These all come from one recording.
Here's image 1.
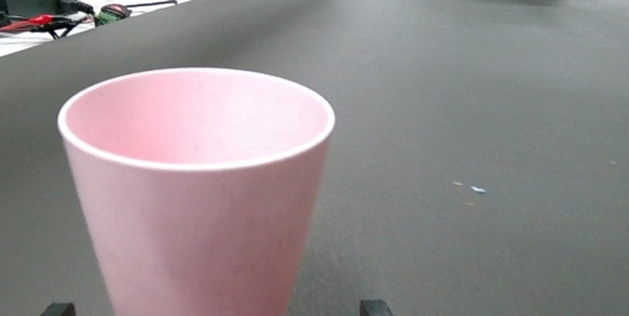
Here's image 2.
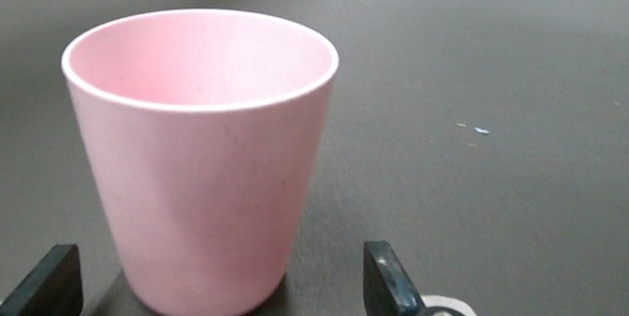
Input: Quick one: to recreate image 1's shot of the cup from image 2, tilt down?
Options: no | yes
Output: no
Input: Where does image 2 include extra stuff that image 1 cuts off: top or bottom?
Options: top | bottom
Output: bottom
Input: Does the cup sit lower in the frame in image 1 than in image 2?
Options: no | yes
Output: yes
